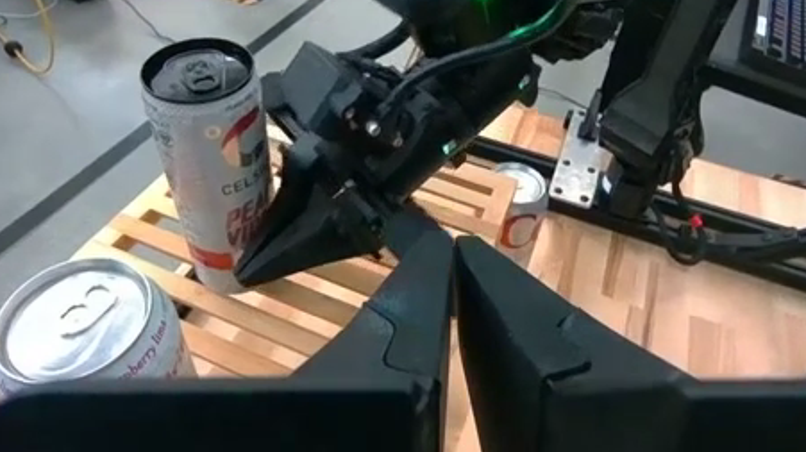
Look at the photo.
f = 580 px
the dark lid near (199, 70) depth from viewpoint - 29.0 cm
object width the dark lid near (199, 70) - 5.2 cm
